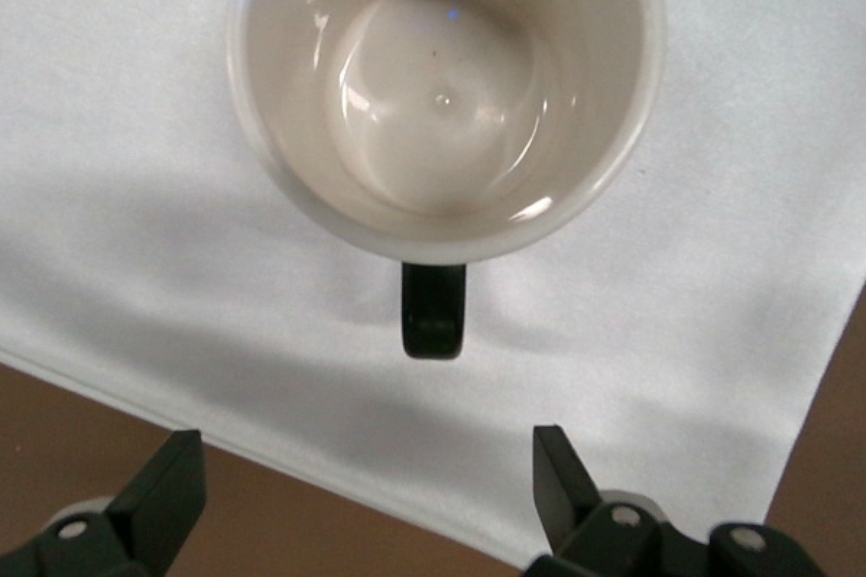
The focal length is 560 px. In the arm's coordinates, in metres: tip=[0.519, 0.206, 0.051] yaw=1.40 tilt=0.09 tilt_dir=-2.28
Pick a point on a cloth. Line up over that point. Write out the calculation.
Cloth: pixel (129, 262)
Where the gripper would land: (386, 384)
Error right in the picture ≈ -0.097 m
Error up in the picture ≈ 0.046 m
Picture right, in the arm's axes = (cos(yaw), sin(yaw)) = (cos(1.40), sin(1.40)) = (0.170, 0.985)
Picture up, in the arm's axes = (-sin(yaw), cos(yaw)) = (-0.985, 0.170)
Move = error right * picture right + error up * picture up = -0.097 * (0.170, 0.985) + 0.046 * (-0.985, 0.170) = (-0.062, -0.088) m
Goal = tip + move = (0.519, 0.206) + (-0.062, -0.088) = (0.457, 0.118) m
Distance to move = sqrt((-0.062)^2 + (-0.088)^2) = 0.108 m
Lined up before the move (within 0.02 m)? 0.108 >= 0.02, so no
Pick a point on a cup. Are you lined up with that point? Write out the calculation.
Cup: pixel (447, 45)
Where the gripper would land: (386, 384)
Error right in the picture ≈ 0.024 m
Error up in the picture ≈ 0.124 m
Picture right, in the arm's axes = (cos(yaw), sin(yaw)) = (cos(1.40), sin(1.40)) = (0.170, 0.985)
Picture up, in the arm's axes = (-sin(yaw), cos(yaw)) = (-0.985, 0.170)
Move = error right * picture right + error up * picture up = 0.024 * (0.170, 0.985) + 0.124 * (-0.985, 0.170) = (-0.118, 0.045) m
Goal = tip + move = (0.519, 0.206) + (-0.118, 0.045) = (0.401, 0.251) m
Distance to move = sqrt((-0.118)^2 + 0.045^2) = 0.126 m
Lined up (within 0.02 m)? 0.126 >= 0.02, so no
